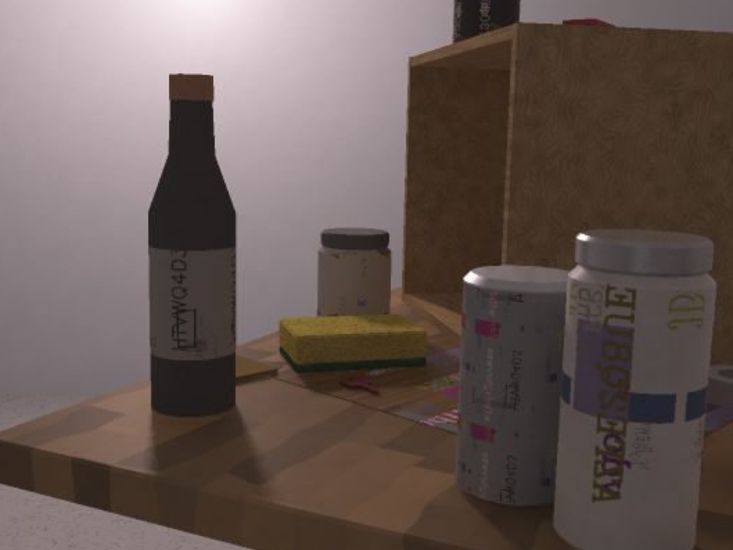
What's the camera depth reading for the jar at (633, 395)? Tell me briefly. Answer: Approximately 0.394 metres.
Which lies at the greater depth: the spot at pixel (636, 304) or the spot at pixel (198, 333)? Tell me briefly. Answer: Looks like the spot at pixel (198, 333).
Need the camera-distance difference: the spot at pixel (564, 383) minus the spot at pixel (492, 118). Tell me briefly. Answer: About -0.608 metres.
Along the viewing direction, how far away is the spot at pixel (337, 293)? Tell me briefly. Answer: 0.881 metres, roughly.
